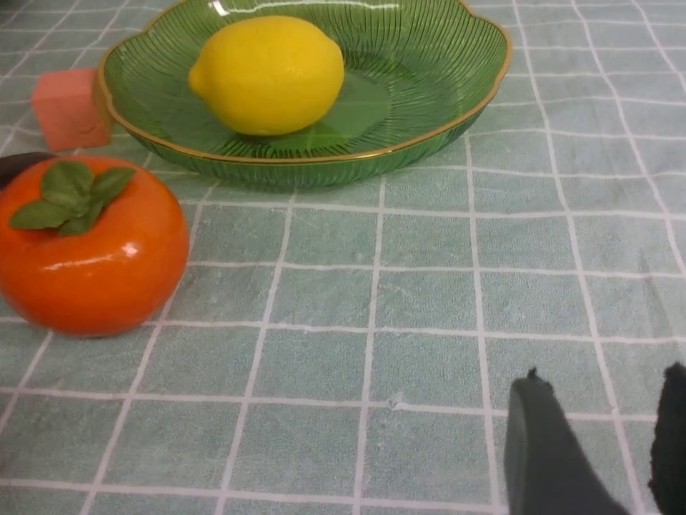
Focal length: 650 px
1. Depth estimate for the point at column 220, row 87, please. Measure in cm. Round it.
approximately 36 centimeters
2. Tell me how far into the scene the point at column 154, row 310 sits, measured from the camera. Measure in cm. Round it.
approximately 29 centimeters
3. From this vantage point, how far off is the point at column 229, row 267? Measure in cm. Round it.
approximately 33 centimeters
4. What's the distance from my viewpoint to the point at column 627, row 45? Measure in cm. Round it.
approximately 48 centimeters
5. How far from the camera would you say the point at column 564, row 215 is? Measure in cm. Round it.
approximately 34 centimeters
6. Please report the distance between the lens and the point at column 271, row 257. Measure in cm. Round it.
approximately 33 centimeters
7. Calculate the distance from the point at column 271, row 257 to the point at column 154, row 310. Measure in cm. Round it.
approximately 7 centimeters
